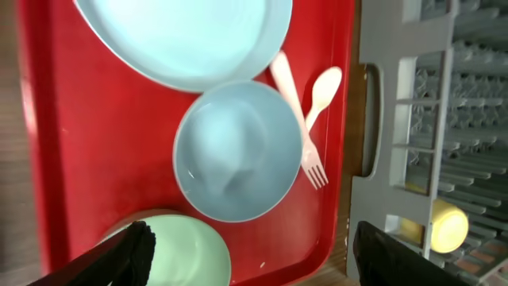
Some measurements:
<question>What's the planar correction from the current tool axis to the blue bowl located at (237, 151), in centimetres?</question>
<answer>left 1.7 centimeters, down 5.0 centimeters</answer>
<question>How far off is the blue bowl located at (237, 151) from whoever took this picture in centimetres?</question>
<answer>26.2 centimeters</answer>
